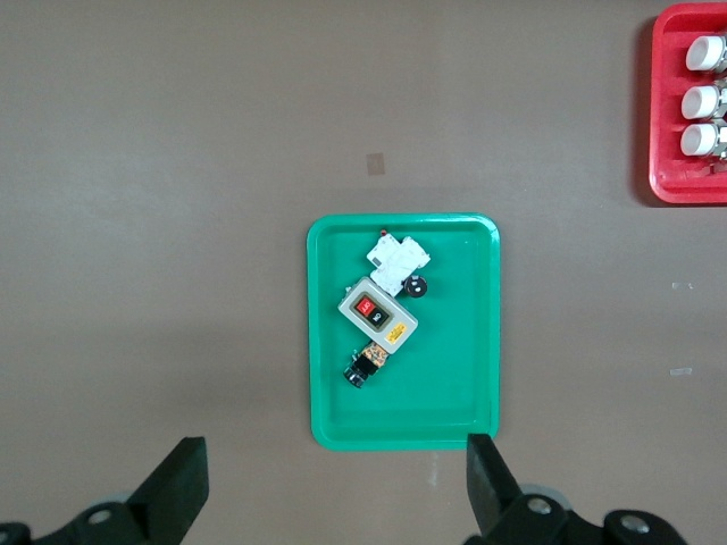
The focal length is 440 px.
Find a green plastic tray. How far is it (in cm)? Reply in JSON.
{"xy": [433, 396], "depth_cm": 63.9}
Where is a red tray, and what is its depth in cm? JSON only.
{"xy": [679, 178], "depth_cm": 61.5}
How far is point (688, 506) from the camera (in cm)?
65.2
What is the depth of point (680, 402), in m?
0.64
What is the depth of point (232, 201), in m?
0.62
